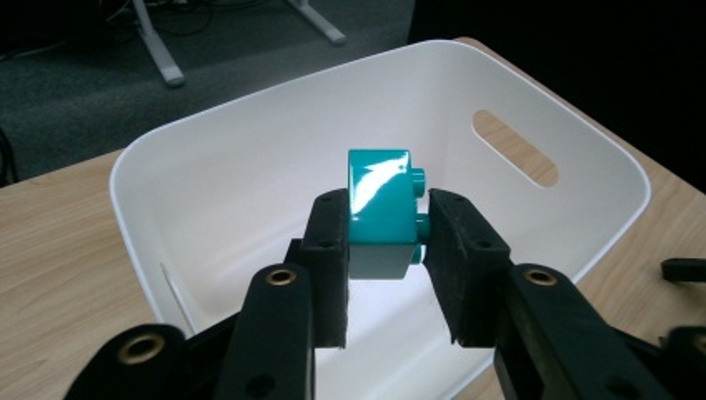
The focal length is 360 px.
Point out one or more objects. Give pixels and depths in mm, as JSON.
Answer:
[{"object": "teal brick", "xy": [382, 214], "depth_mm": 100}]

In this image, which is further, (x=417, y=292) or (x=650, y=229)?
(x=650, y=229)

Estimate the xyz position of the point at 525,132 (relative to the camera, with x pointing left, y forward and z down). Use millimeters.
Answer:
(-126, 265, -50)

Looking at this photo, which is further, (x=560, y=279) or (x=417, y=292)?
(x=417, y=292)

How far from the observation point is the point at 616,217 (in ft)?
0.700

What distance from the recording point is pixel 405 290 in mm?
302

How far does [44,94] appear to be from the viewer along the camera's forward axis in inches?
51.08

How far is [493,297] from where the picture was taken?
0.076 meters

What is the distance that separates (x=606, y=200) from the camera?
0.749 feet

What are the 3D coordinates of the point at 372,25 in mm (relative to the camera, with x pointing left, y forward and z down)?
(-94, 1849, -898)

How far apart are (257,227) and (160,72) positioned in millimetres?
1439

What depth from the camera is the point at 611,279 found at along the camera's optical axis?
0.337 metres

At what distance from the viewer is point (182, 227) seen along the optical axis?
235 millimetres

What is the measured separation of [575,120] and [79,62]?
70.35 inches

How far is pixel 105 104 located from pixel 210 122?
4.619 feet

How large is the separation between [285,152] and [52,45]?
5.770 feet

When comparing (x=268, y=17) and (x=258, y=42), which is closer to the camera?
(x=258, y=42)

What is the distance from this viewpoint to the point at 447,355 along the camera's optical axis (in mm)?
272
